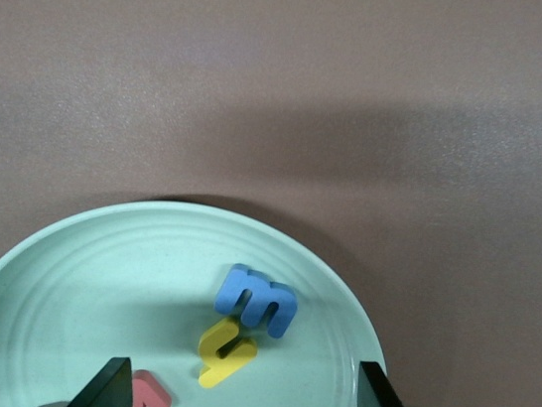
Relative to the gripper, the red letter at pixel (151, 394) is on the left.
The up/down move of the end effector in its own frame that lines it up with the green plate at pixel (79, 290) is 3 centimeters up.
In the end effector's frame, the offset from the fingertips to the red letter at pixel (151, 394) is 5 centimeters left, 2 centimeters down and 3 centimeters forward.
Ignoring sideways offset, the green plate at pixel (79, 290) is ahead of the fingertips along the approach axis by 2 centimeters.
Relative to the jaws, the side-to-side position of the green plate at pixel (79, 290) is 8 centimeters left.
